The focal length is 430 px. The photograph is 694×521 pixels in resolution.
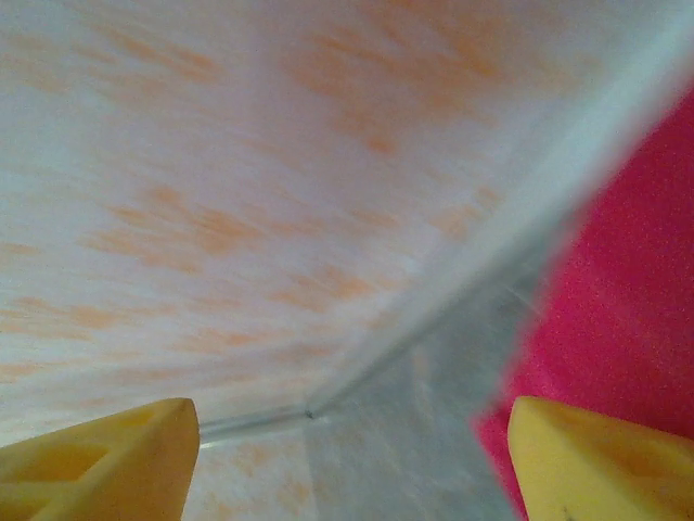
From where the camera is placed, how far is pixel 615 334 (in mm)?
90

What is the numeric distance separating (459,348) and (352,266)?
0.06 meters

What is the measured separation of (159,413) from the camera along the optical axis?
0.08 m

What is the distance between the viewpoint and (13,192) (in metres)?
0.10

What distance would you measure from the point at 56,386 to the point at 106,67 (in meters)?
0.29

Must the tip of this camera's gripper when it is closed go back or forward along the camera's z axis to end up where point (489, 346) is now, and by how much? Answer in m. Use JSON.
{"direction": "forward", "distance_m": 0.043}

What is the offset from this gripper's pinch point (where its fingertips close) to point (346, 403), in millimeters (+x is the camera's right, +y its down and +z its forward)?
(-5, 85, 256)

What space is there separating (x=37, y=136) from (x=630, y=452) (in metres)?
0.13

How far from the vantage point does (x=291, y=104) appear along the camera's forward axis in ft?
0.31

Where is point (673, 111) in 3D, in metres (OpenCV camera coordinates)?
(0.057, -0.026, 0.074)

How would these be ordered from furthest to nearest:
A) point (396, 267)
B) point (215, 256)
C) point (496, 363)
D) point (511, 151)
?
1. point (396, 267)
2. point (215, 256)
3. point (496, 363)
4. point (511, 151)

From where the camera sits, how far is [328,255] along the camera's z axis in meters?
0.17

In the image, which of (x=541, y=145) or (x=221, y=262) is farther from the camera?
(x=221, y=262)

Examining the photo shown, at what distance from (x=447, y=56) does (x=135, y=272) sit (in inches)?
5.09

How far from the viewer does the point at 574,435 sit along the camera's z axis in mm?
72

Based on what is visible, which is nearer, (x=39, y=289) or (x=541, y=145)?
(x=541, y=145)

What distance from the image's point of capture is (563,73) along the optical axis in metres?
0.10

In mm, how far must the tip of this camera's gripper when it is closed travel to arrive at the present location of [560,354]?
55

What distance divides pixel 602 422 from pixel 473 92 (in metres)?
0.07

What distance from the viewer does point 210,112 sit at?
0.304ft

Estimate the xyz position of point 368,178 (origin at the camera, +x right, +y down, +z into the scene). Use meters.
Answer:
(0.005, -0.024, 0.128)

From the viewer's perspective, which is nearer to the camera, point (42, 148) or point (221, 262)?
point (42, 148)

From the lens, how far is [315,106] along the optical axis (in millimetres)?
97

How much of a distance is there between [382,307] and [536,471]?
0.15 metres

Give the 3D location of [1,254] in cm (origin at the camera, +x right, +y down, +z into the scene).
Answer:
(-10.6, -0.1, 12.7)

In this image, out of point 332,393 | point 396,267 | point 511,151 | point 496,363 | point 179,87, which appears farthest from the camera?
point 332,393

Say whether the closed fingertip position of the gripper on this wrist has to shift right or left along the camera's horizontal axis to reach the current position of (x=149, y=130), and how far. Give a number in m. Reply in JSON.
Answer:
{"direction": "left", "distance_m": 0.045}
